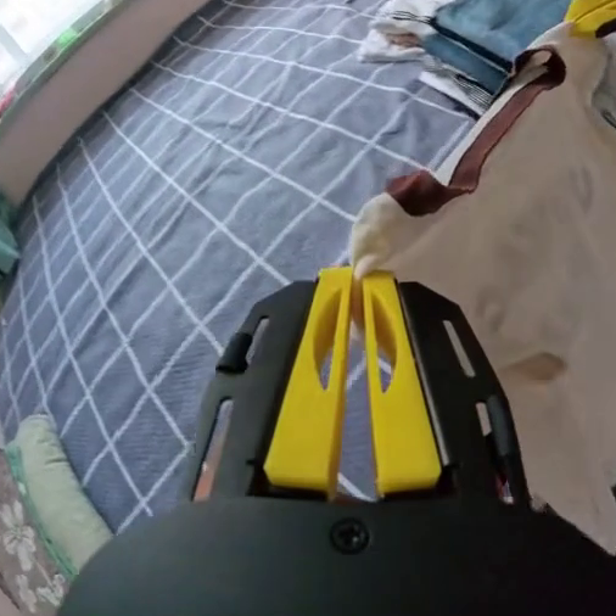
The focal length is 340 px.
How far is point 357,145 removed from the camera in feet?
2.217

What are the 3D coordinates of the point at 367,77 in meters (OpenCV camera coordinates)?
(0.137, -0.585, 0.736)

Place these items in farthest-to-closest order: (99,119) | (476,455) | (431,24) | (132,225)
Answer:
(99,119) > (132,225) > (431,24) > (476,455)

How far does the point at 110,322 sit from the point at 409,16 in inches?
41.56

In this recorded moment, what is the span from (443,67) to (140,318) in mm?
843

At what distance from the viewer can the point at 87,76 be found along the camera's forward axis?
1073 mm

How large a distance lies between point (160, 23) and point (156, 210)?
42.40 inches

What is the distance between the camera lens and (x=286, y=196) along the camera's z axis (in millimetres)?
693

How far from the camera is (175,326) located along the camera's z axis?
0.671 m

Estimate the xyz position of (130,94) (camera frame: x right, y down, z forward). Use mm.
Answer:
(-803, -888, 1203)

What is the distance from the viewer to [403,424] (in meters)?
0.072

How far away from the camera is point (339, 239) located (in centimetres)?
60.5

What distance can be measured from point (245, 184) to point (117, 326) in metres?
0.443

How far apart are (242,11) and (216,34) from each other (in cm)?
18.3

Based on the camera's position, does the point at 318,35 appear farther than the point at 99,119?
No

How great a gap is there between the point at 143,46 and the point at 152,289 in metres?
1.236

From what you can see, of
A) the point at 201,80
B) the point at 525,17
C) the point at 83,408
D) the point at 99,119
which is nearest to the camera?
the point at 525,17

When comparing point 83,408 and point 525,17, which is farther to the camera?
point 83,408

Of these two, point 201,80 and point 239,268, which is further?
point 201,80

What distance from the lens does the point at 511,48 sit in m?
0.376

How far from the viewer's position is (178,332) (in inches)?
26.09

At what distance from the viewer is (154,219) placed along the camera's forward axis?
2.684 ft

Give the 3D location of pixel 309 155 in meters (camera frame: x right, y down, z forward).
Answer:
(-0.001, -0.339, 0.715)
